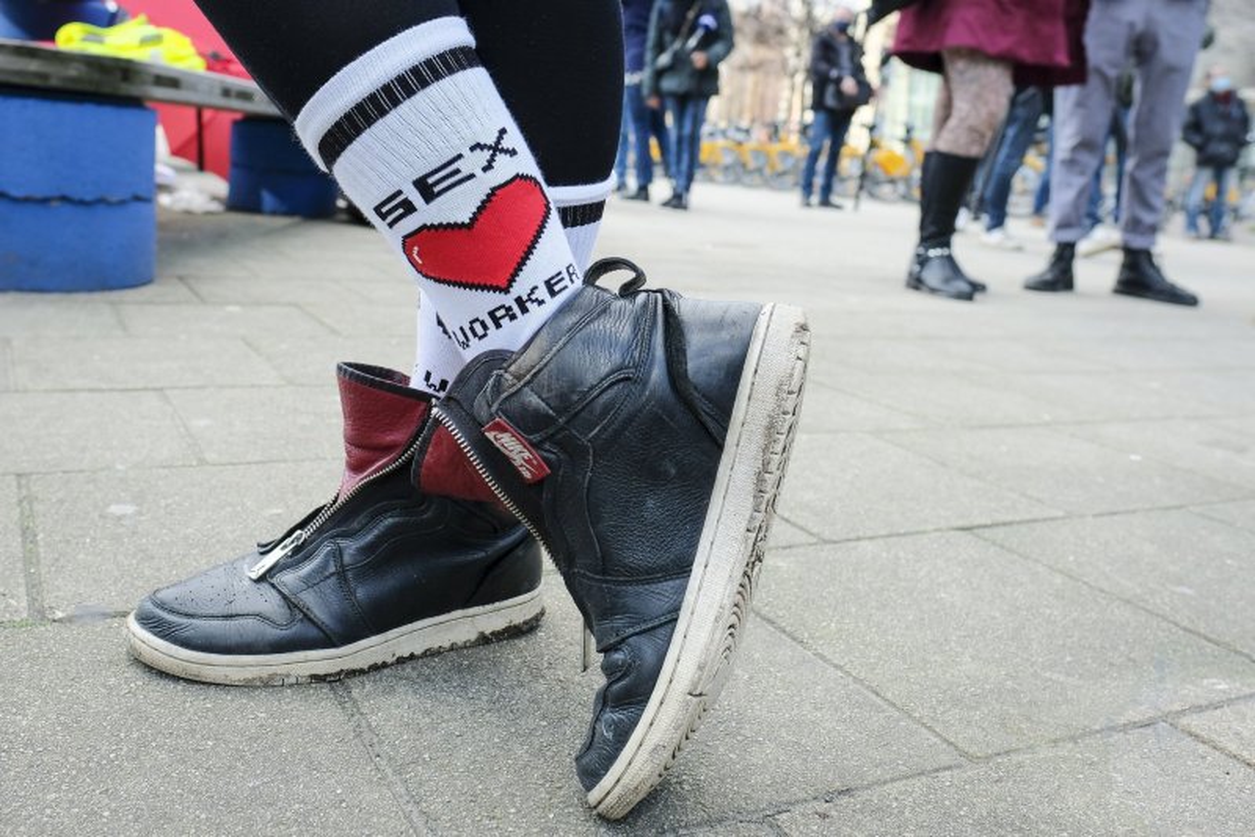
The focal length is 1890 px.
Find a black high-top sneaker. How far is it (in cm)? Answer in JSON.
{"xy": [640, 491], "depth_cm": 101.4}
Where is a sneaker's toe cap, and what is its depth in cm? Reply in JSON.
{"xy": [226, 615], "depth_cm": 111.2}
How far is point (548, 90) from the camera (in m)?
1.131
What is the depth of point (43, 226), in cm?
241.3
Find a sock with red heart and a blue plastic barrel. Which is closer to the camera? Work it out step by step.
Sock with red heart: at (447, 184), depth ≈ 99.8 cm
Blue plastic barrel: at (276, 173), depth ≈ 406.7 cm
Depths: 99.8 < 406.7
Answer: sock with red heart
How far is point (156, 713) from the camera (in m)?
1.058
